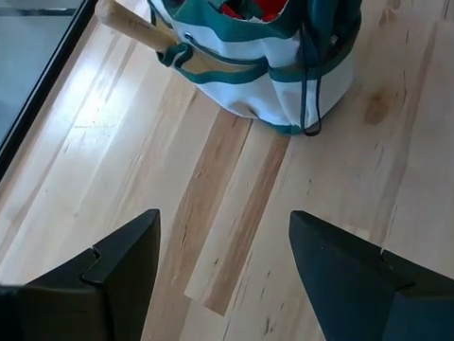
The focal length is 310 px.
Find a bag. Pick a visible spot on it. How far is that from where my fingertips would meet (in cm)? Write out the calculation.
Where the fingertips would meet: pixel (223, 226), depth ≈ 11.0 cm
Bag: pixel (271, 67), depth ≈ 20.8 cm
Forward = object depth − fingertip depth = 20.8 − 11.0 = 9.8 cm
Right of the fingertips ≈ 4.2 cm
Down from the fingertips ≈ -9.1 cm
Straight-line distance = √(forward² + right² + down²) = √(9.8² + 4.2² + (-9.1)²) = 14.0 cm
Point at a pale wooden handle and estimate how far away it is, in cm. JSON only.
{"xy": [113, 14], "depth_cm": 20.8}
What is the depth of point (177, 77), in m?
0.402
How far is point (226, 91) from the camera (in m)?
0.242
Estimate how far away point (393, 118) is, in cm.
27.4
